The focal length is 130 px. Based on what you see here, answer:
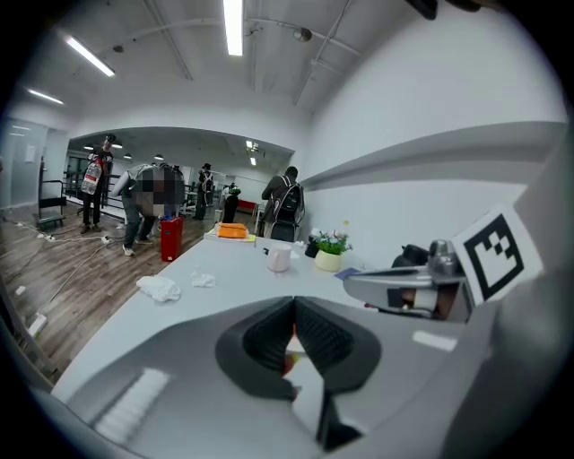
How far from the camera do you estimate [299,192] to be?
1.526m

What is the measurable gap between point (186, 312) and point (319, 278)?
43.2cm

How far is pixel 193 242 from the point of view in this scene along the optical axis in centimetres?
211.6

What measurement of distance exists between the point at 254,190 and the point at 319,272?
418.6 centimetres

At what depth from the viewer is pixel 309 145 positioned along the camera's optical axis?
213.6 cm

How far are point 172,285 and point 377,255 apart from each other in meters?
0.990

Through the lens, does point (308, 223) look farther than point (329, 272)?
Yes

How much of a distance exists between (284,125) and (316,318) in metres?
2.993

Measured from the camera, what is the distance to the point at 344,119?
1121mm

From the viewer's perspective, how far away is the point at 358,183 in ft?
3.514

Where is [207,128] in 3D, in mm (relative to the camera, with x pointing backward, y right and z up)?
(-1942, -1499, 1869)

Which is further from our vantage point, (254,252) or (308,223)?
(308,223)

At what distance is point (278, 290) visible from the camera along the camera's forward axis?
369mm

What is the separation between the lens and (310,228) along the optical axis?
6.251 ft

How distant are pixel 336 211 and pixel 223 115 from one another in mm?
2666

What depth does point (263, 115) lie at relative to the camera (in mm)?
2105

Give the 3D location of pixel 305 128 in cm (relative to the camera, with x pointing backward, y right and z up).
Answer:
(-232.7, 33.5, 201.3)

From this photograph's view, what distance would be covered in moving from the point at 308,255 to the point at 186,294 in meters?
0.573

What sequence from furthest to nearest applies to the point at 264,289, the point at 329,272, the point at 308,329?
the point at 329,272
the point at 264,289
the point at 308,329

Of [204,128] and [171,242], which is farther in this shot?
[204,128]

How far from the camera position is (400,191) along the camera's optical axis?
670mm

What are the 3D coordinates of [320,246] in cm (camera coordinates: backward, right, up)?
(-60.5, 14.6, -8.1)

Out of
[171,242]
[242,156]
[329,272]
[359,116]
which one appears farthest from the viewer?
[242,156]
